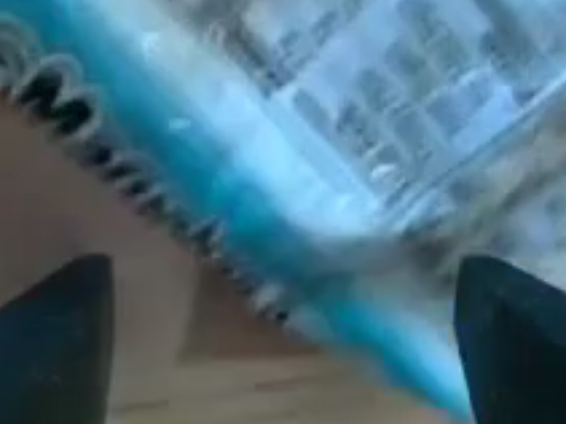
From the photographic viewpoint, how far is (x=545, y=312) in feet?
0.301

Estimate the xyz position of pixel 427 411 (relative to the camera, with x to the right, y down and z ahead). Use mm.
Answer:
(25, 35, 160)

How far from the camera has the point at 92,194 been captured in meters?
0.104

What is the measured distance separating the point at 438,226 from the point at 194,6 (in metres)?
0.042

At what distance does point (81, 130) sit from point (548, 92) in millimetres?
56

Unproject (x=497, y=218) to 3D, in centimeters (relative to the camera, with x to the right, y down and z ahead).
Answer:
(2.6, 0.1, 10.9)

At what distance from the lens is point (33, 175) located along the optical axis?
98 mm

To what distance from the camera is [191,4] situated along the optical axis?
0.257ft

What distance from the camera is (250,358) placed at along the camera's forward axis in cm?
12.8

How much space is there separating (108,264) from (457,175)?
4.2 centimetres

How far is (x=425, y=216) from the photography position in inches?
4.03

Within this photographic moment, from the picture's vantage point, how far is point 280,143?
89 mm

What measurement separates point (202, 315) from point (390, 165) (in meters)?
0.038

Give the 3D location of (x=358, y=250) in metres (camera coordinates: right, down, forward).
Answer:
(0.008, 0.004, 0.099)

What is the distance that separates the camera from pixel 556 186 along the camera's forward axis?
0.368ft

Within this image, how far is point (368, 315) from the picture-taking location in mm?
107
